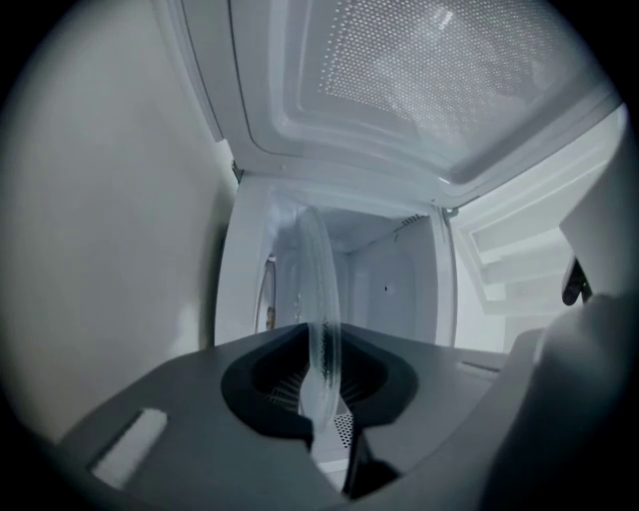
In camera coordinates, point 181,196 has a depth of 7.2cm.
In this image, the depth of point 247,120 is roughly 6.7cm.
From where the picture was taken, point 414,255 is about 16.0cm away.
